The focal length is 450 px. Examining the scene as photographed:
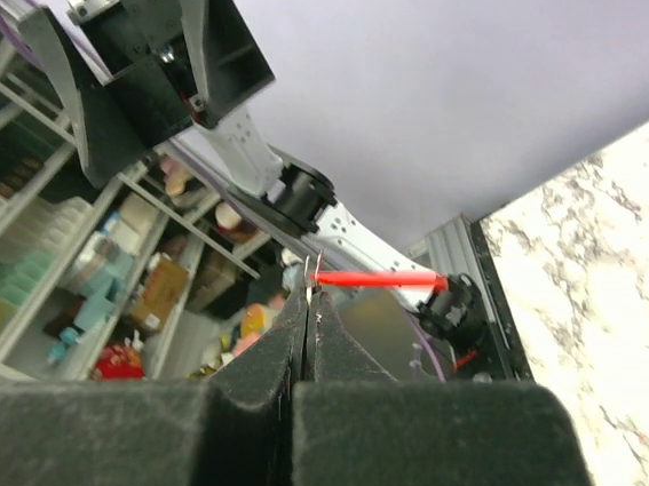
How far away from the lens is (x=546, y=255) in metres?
0.729

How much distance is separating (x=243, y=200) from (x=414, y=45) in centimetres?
37.6

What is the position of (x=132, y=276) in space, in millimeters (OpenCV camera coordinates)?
(-1001, 172, 2351)

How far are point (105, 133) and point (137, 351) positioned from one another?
2041mm

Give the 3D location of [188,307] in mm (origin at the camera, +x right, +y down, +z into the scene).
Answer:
(-900, 424, 2991)

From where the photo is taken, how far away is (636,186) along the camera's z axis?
2.232 ft

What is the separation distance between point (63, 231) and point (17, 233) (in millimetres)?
203

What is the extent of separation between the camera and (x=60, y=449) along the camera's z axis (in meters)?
0.031

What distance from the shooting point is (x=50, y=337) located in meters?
2.258

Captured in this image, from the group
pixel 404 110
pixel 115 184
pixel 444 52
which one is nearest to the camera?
pixel 444 52

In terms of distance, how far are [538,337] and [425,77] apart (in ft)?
1.486

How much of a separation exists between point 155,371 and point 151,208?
107.3 cm

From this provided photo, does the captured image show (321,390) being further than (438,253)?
No

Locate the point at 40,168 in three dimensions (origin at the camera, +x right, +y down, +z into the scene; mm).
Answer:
(-1503, -394, 2377)

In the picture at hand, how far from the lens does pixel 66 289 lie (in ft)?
7.561

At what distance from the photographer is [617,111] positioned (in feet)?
2.529

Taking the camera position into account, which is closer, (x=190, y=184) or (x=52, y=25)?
(x=52, y=25)

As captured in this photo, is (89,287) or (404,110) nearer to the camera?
(404,110)

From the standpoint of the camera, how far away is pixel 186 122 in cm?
29.9

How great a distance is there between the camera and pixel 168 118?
297 millimetres

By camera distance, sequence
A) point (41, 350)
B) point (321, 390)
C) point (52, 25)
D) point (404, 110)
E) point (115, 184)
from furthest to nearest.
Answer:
point (115, 184), point (41, 350), point (404, 110), point (52, 25), point (321, 390)

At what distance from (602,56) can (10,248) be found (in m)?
2.410

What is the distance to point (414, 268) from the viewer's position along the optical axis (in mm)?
660
